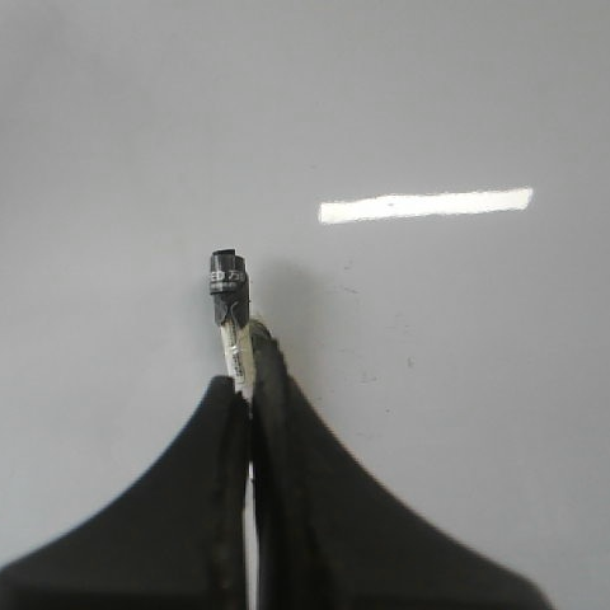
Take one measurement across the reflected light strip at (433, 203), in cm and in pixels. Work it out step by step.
Real size ≈ 12.1 cm
Edge pixels: (317, 212), (532, 196)
Size in the image = √((532 - 317)² + (212 - 196)²) = 216 px
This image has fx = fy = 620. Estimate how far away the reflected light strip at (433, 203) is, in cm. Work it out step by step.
Distance = focal length × real size / size in the image = 620 × 12.1 / 216 = 34.7 cm
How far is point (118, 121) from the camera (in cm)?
37.5
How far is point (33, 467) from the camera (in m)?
0.385
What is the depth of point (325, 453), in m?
0.092
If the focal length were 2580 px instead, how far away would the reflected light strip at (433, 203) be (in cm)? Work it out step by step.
Distance = focal length × real size / size in the image = 2580 × 12.1 / 216 = 144.5 cm
